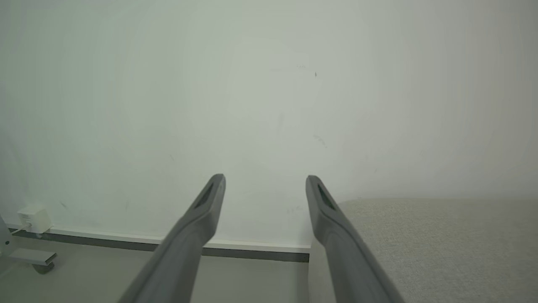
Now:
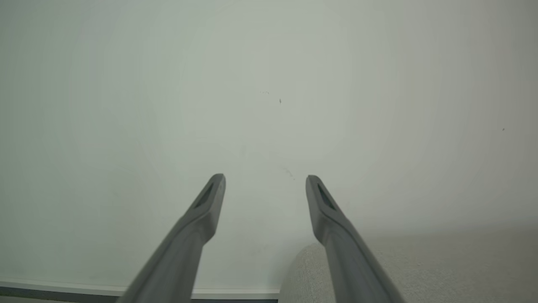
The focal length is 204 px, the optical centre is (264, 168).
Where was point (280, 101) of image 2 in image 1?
[315, 75]
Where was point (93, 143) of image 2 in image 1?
[155, 120]
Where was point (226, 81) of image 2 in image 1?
[266, 59]
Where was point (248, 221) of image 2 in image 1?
[285, 186]
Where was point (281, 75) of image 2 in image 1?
[316, 50]
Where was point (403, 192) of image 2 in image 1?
[431, 159]
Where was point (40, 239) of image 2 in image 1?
[115, 201]
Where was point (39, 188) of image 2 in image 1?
[112, 159]
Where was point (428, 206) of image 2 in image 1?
[456, 173]
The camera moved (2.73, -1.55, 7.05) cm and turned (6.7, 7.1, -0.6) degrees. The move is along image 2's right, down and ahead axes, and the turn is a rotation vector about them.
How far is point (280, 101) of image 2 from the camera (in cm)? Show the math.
In image 1: (315, 75)
Lens distortion: small
Without the rotation = (315, 75) rotated by (-6.7, -7.1, 0.6) degrees = (288, 105)
Disparity in x = 288 - 280 = 8 px, too small to triangulate
Depth ≈ 44.9 cm
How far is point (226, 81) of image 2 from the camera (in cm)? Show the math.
In image 1: (266, 59)
Lens distortion: small
Without the rotation = (266, 59) rotated by (-6.7, -7.1, 0.6) degrees = (242, 87)
Disparity in x = 242 - 226 = 16 px
Pixels from centre = 242 - 264 = -22 px
Depth = (focal length × move right - pixels from centre × move ahead) / disparity = (204 × 2.73 - (-22) × 7.05) / 16 = (556.92 - (-155.1)) / 16 = 712.02 / 16 = 44.5 cm
